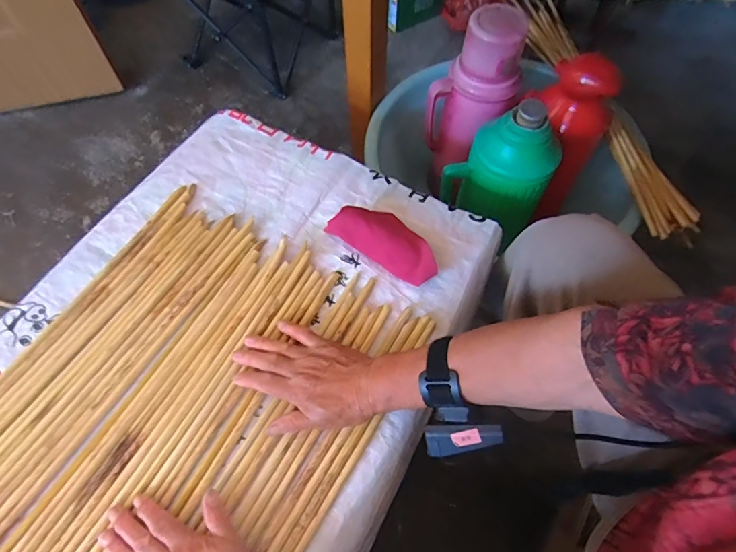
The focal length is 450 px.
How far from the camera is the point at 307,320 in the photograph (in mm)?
506

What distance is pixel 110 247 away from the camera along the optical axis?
0.550 meters

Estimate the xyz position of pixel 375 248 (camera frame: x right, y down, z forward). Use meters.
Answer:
(0.008, -0.033, 0.530)

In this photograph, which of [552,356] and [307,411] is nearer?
[552,356]

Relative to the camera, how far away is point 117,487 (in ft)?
1.376

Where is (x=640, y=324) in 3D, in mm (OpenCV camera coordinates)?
(163, 29, 269)

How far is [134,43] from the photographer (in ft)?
3.848

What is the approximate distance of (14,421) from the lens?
1.481 feet

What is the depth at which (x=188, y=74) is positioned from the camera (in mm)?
1103

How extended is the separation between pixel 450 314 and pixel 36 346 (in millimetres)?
455

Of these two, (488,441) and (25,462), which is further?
(25,462)

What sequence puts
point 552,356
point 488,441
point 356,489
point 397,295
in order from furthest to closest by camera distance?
point 397,295
point 356,489
point 488,441
point 552,356

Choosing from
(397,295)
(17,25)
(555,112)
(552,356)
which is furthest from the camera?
(17,25)

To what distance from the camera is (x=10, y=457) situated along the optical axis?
0.436 m

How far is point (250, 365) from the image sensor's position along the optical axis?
1.536 feet

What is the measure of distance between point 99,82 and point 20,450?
89.5 centimetres

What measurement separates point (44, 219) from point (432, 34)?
0.984m

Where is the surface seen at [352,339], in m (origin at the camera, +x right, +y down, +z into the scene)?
(-0.017, 0.070, 0.493)

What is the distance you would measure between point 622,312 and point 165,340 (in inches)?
17.28

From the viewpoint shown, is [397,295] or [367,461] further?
[397,295]

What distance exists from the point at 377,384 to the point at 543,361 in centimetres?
15.8

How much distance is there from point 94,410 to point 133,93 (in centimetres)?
90.0

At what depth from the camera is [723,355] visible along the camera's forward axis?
8.73 inches
